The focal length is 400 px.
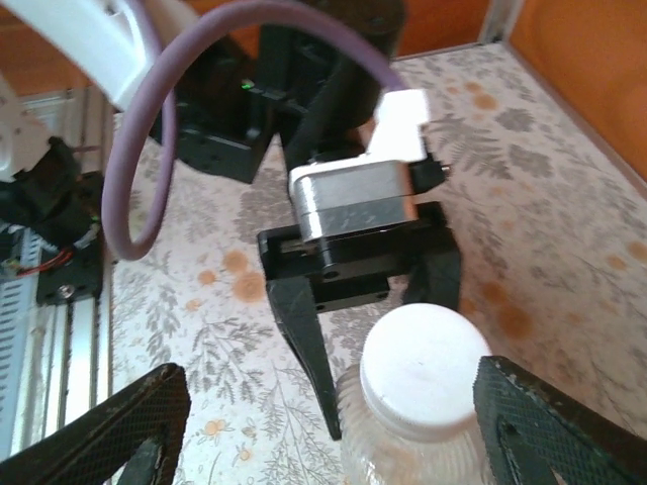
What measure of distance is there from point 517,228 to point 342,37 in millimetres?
440

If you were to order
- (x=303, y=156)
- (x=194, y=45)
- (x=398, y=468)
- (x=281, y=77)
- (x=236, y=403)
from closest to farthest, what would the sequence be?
1. (x=194, y=45)
2. (x=398, y=468)
3. (x=281, y=77)
4. (x=303, y=156)
5. (x=236, y=403)

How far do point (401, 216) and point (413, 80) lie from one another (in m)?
0.62

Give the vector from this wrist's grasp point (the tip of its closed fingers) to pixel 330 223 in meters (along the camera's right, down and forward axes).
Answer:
(0.000, -0.040, 0.040)

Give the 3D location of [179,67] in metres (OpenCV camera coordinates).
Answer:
(-0.040, -0.049, 0.108)

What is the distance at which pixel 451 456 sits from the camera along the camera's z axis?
14.1cm

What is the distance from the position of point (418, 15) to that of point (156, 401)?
2.694 ft

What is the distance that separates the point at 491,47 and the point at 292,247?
0.73m

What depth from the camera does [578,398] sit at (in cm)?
39.4

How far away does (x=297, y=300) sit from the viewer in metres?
0.19

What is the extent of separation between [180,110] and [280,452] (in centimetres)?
31.4

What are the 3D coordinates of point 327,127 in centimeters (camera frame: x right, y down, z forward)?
(0.1, -6.6, 22.0)

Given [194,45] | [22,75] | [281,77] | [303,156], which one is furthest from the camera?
[22,75]

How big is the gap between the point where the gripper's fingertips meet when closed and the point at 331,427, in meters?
0.10

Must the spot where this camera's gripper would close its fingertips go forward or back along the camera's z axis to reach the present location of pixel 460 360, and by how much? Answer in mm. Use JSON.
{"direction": "forward", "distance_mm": 20}

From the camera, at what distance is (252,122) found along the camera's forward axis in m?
0.24

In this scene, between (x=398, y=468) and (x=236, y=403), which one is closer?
(x=398, y=468)

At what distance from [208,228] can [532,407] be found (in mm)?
487

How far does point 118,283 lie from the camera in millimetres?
474

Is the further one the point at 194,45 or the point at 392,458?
the point at 392,458

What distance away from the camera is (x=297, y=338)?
7.24 inches

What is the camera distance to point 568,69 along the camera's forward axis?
0.66 metres

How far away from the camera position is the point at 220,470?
36.5 centimetres

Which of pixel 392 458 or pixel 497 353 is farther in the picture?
pixel 497 353

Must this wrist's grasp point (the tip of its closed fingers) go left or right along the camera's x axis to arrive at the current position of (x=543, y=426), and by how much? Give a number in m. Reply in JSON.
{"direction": "right", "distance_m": 0.035}

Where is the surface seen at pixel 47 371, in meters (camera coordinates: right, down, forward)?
(-0.294, 0.132, 0.412)

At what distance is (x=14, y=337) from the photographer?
43.2 cm
